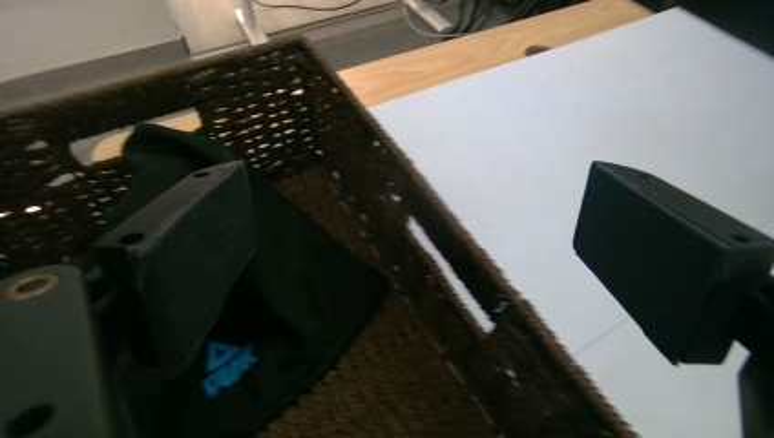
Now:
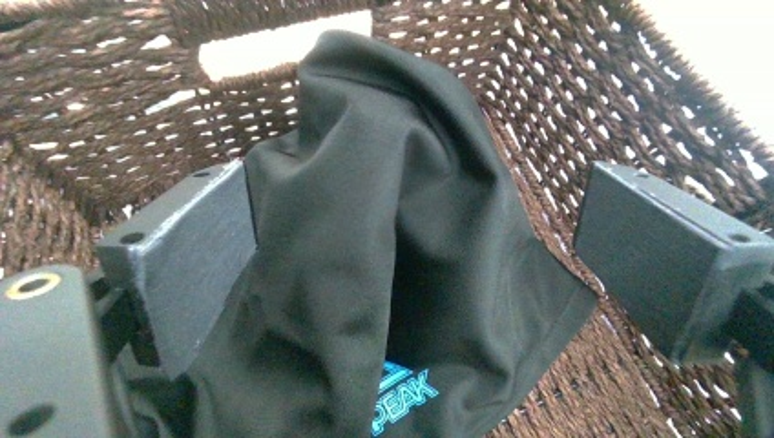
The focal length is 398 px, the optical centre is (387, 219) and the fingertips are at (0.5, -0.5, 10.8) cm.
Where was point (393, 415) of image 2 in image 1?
[226, 381]
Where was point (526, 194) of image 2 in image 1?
[348, 218]
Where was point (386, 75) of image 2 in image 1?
[170, 145]
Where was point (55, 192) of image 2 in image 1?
out of view
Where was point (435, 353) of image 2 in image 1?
[258, 331]
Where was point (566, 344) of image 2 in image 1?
[372, 318]
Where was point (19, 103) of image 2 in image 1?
out of view
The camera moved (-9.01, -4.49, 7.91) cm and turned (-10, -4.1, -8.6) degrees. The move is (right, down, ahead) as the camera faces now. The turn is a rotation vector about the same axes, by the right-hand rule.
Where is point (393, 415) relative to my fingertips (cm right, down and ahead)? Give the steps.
Match in image 1: (226, 381)
Lens distortion: small
Without the rotation = (226, 381) rotated by (10, 4.1, 8.6) degrees = (249, 280)
Shift in x = 249 − 393 = -144 px
Pixels from centre = 249 − 387 = -138 px
Depth = (focal length × move right − pixels from centre × move ahead) ÷ shift = (398 × (-9.01) − (-138) × 7.91) ÷ (-144) = (-3585.98 − (-1091.58)) ÷ (-144) = -2494.4 ÷ (-144) = 17.3 cm
Right of the camera = (x − centre x) × depth ÷ focal length = (393 − 387) × 17.3 ÷ 398 = 0.3 cm
Down from the camera = (y − centre y) × depth ÷ focal length = (415 − 219) × 17.3 ÷ 398 = 8.5 cm
From the fingertips = (right, down, depth) − fingertips = (0.3, 8.5, 17.3) − (0.5, -0.5, 10.8) = (-0.2, 9.0, 6.5) cm
Would the fingertips close on that exact spot? no
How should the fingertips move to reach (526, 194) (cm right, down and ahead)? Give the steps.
Match in image 1: (348, 218)
Lens distortion: small
Without the rotation = (348, 218) rotated by (10, 4.1, 8.6) degrees = (382, 144)
Shift in x = 382 − 526 = -144 px
Pixels from centre = 382 − 387 = -5 px
Depth = (focal length × move right − pixels from centre × move ahead) ÷ shift = (398 × (-9.01) − (-5) × 7.91) ÷ (-144) = (-3585.98 − (-39.55)) ÷ (-144) = -3546.43 ÷ (-144) = 24.6 cm
Right of the camera = (x − centre x) × depth ÷ focal length = (526 − 387) × 24.6 ÷ 398 = 8.6 cm
Down from the camera = (y − centre y) × depth ÷ focal length = (194 − 219) × 24.6 ÷ 398 = -1.5 cm
From the fingertips = (right, down, depth) − fingertips = (8.6, -1.5, 24.6) − (0.5, -0.5, 10.8) = (8.1, -1.0, 13.8) cm
Would the fingertips close on that exact spot? no
